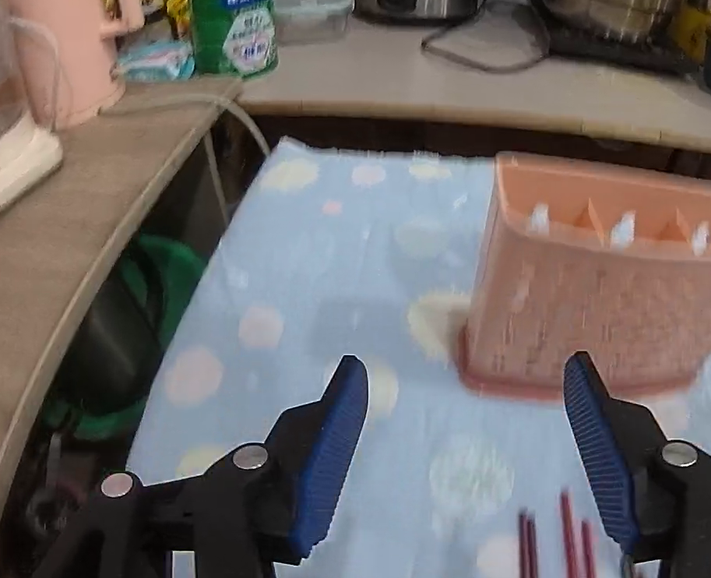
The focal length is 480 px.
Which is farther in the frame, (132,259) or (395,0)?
(395,0)

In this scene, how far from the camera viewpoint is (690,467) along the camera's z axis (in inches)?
2.51

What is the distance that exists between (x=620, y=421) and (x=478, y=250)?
323 mm

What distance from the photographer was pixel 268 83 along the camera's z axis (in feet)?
1.988

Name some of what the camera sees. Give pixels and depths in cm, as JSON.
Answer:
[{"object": "pink holder", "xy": [618, 278], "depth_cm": 20.9}]

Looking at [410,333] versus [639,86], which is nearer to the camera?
[410,333]

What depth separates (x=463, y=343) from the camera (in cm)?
33.1

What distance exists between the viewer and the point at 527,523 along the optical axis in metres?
0.244

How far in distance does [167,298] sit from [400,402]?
477 millimetres

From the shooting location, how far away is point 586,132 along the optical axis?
0.526m

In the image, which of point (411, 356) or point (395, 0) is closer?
point (411, 356)

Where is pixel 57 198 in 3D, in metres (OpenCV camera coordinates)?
(-0.309, -0.079, 0.413)

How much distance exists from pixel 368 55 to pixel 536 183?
1.687 ft

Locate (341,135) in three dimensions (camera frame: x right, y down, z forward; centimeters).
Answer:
(-2.3, -20.3, 61.9)

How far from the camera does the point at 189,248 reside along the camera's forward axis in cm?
72.8

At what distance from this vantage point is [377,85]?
0.587 m

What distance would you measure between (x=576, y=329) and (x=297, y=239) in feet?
0.808

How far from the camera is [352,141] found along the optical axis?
24.52 inches
